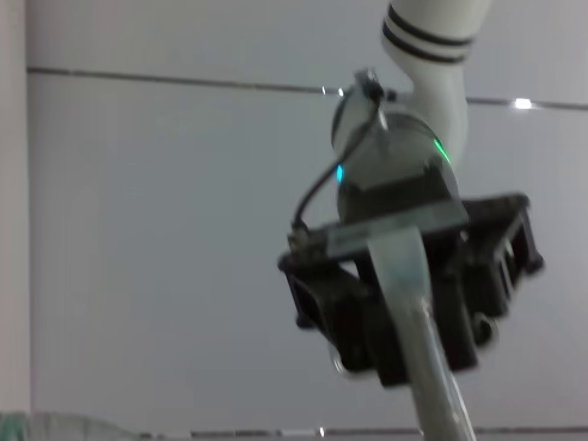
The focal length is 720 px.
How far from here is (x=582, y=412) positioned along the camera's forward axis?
2.887 ft

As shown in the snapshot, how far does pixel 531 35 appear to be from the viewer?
76.5 centimetres

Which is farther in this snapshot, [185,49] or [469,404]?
[469,404]

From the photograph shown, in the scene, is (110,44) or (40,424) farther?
(110,44)

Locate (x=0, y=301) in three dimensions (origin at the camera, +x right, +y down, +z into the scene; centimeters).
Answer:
(-24.7, 6.8, 62.7)

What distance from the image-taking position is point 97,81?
0.739 meters

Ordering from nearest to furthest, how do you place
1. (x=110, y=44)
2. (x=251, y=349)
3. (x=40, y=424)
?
(x=40, y=424), (x=110, y=44), (x=251, y=349)

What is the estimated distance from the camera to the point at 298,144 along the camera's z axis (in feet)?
2.536

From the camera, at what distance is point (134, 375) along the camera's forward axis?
825 mm

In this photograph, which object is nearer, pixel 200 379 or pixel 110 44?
pixel 110 44

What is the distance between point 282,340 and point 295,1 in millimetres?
372

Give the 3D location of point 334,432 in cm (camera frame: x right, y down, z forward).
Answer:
(4.7, 24.7, 85.7)

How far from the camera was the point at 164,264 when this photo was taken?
79.6cm

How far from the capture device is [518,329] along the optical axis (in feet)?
2.784

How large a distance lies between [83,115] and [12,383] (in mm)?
269

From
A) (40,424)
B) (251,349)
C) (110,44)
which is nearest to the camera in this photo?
(40,424)

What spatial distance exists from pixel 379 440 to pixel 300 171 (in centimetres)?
33.0

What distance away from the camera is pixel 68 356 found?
32.10 inches

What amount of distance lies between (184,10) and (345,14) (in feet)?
0.535

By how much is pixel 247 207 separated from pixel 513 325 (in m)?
0.341

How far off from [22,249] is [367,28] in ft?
1.325

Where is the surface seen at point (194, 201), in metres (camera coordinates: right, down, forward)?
(-0.107, -0.021, 0.780)

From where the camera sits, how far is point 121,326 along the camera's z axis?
2.660ft
